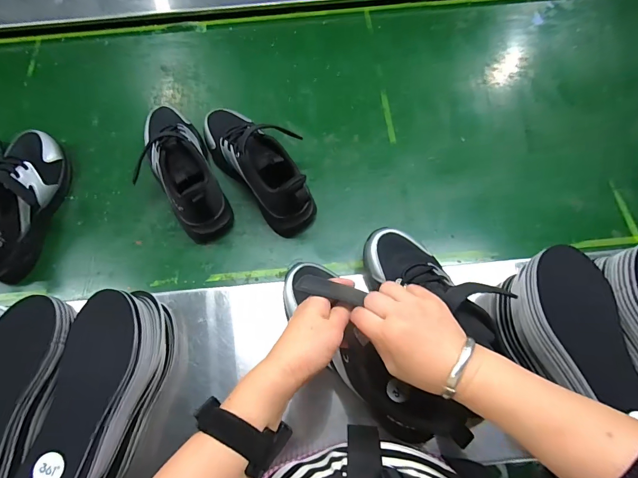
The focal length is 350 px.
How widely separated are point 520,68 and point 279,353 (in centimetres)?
66.1

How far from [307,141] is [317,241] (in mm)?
183

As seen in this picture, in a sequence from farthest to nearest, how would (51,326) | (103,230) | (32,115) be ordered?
(32,115)
(103,230)
(51,326)

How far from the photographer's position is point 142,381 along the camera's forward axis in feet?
1.23

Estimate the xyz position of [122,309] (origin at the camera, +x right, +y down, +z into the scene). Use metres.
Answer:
(-0.217, 0.078, 0.366)

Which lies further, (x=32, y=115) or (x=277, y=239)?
(x=32, y=115)

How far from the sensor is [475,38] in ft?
2.19

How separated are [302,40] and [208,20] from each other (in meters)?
0.20

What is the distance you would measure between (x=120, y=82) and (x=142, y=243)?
1.082ft

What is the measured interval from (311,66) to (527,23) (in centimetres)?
41.7

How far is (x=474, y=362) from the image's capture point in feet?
0.93

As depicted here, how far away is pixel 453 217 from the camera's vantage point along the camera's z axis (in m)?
0.54

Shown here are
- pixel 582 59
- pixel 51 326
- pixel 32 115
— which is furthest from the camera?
pixel 582 59

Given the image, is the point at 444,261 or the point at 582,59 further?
the point at 582,59

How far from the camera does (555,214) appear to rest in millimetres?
544

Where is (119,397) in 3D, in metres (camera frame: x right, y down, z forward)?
(-0.207, 0.165, 0.345)

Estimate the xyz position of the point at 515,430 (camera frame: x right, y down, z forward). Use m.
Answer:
(0.141, 0.138, 0.258)

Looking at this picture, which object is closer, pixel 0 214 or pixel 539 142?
pixel 0 214

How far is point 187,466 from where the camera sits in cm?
24.4

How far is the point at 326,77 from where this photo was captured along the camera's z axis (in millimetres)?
634

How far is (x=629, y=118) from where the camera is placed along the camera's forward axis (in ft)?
2.05

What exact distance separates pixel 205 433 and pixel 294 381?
7.9 centimetres

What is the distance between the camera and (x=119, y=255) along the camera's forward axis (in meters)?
0.51
